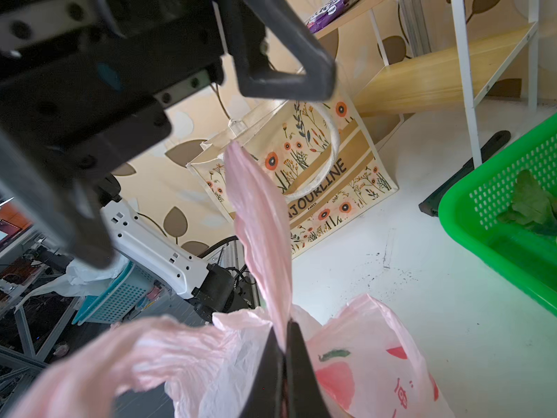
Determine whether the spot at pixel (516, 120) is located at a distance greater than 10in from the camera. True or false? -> True.
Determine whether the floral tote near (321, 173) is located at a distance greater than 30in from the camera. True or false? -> False.
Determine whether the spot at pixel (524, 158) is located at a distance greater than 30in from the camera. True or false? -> False.
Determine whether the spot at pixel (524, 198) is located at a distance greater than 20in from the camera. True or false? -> False.
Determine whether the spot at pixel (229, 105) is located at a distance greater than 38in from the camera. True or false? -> False.
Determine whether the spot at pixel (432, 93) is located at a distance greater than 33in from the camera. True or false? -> False.
